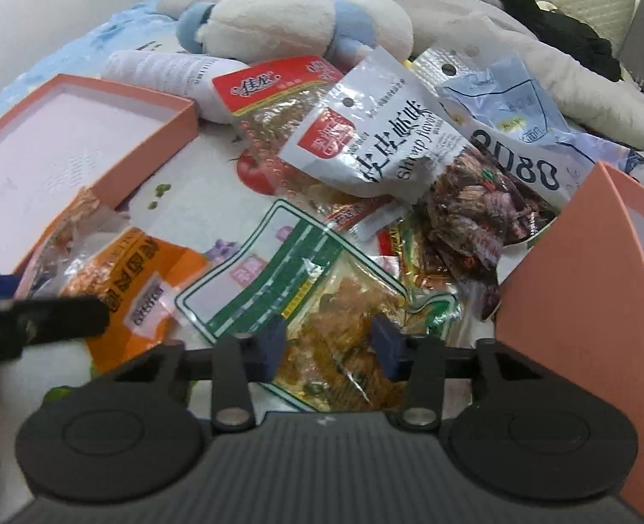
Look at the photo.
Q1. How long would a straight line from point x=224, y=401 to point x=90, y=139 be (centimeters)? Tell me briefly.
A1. approx 33.2 centimetres

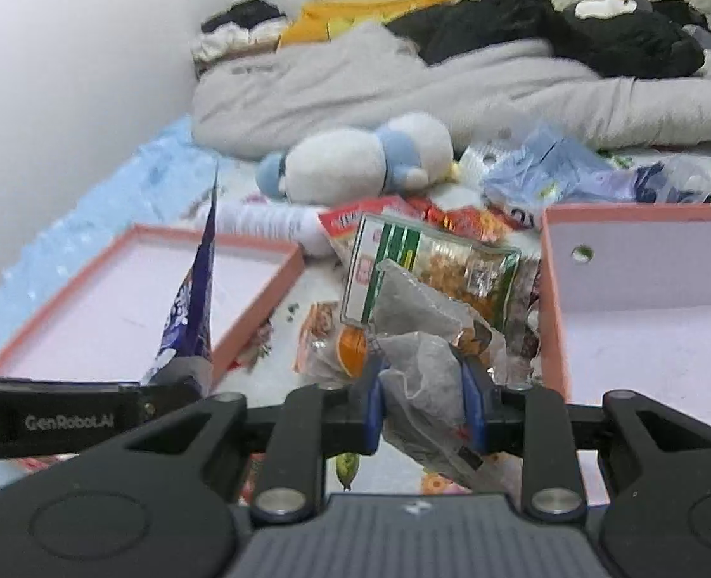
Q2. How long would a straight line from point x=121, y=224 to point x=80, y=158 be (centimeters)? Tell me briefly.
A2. approx 90.1 centimetres

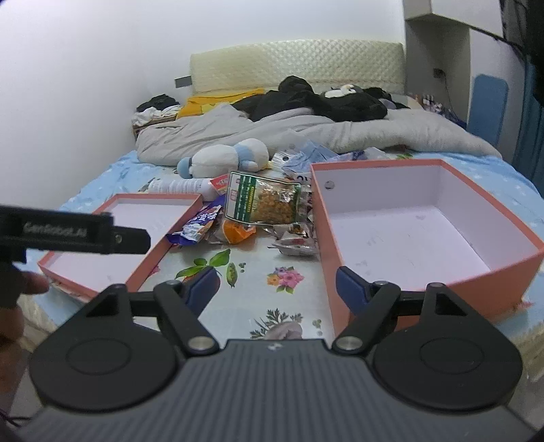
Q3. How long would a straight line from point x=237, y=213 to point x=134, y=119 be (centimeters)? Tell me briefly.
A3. approx 189.5 centimetres

